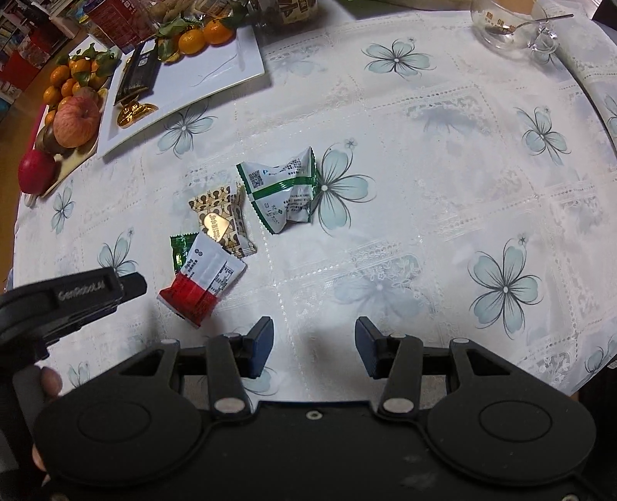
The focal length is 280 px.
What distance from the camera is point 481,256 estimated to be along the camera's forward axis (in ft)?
0.721

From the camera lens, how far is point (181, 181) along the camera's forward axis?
0.911 ft

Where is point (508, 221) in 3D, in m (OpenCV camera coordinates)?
(0.175, -0.029, 0.220)

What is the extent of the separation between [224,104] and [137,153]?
0.130 metres

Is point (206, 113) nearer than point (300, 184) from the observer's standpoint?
No

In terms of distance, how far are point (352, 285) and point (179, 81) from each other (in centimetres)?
34.1

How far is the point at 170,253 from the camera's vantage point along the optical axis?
266mm

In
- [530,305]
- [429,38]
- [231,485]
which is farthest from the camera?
[429,38]

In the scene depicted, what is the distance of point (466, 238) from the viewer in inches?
8.84

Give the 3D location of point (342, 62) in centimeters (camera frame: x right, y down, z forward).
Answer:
(3.0, -21.7, 27.5)

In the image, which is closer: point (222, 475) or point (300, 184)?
point (222, 475)

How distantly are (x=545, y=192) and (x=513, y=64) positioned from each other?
7.33 inches

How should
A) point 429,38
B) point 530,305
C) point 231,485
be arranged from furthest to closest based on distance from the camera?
point 429,38
point 530,305
point 231,485

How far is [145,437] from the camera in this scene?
0.040 m

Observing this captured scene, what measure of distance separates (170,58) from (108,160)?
17.1cm

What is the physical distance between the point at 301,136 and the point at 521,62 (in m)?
0.317

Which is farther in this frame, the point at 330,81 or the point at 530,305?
the point at 330,81

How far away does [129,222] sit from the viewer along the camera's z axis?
0.924 feet

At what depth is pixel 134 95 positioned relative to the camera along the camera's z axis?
1.006 feet

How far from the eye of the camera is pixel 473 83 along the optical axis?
0.808ft

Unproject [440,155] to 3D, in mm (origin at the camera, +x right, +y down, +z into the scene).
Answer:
(116, -91, 240)

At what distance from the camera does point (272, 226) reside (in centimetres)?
24.3

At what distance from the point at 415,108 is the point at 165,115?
0.277 metres
